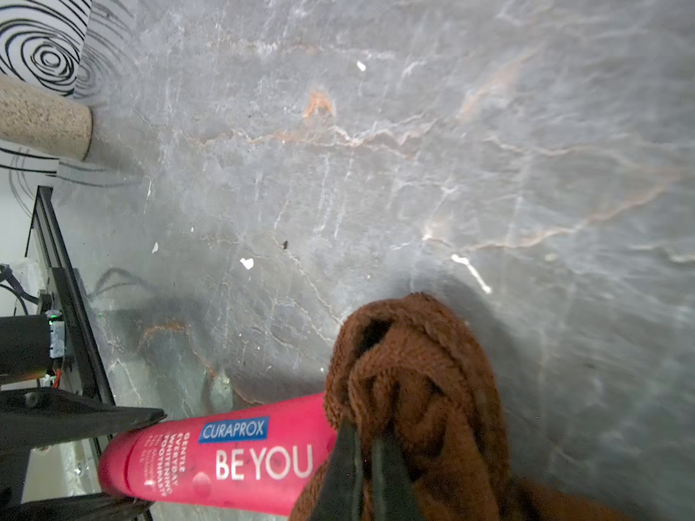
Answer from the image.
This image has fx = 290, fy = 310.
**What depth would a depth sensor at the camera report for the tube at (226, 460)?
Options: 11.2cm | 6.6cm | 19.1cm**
11.2cm

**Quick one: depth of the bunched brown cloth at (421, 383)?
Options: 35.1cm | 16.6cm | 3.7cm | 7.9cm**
7.9cm

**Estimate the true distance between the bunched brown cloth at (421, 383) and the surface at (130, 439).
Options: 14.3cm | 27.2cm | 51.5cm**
14.3cm

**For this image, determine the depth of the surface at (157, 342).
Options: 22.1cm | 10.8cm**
22.1cm

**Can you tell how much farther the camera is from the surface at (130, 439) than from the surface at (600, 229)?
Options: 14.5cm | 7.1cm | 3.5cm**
7.1cm

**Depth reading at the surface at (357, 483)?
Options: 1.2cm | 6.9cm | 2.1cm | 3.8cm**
6.9cm

